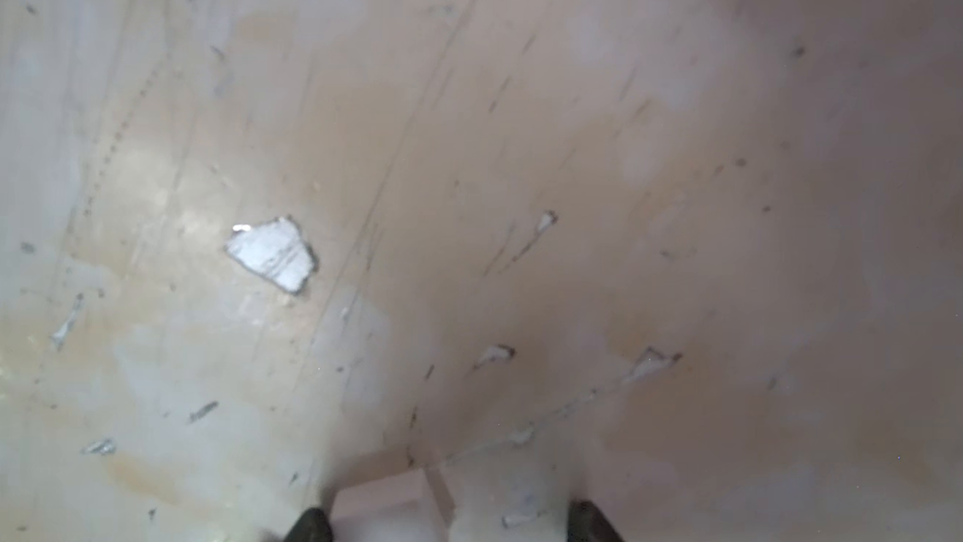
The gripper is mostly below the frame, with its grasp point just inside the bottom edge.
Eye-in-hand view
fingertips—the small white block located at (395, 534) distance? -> 0.5 in
